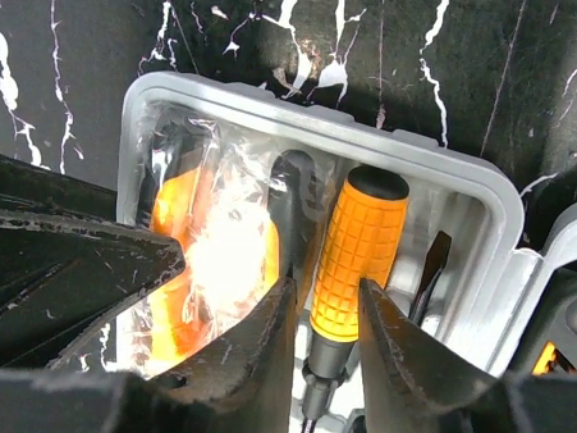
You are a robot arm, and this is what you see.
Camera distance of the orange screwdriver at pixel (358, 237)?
14.3 centimetres.

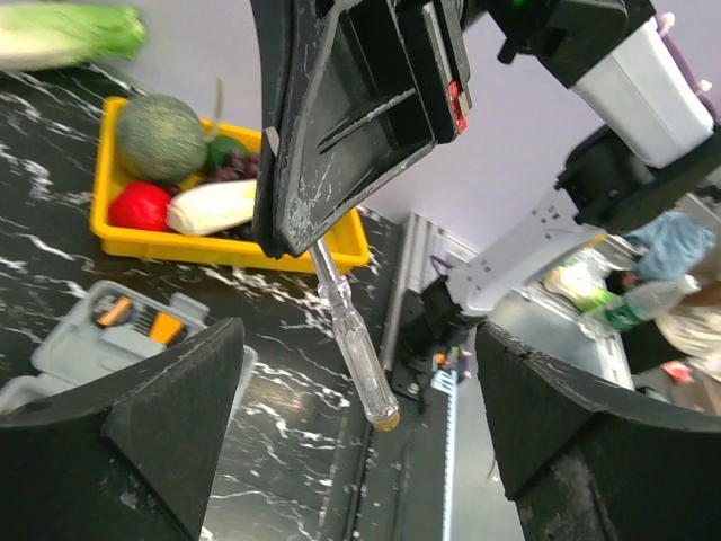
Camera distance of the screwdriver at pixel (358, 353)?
17.8 centimetres.

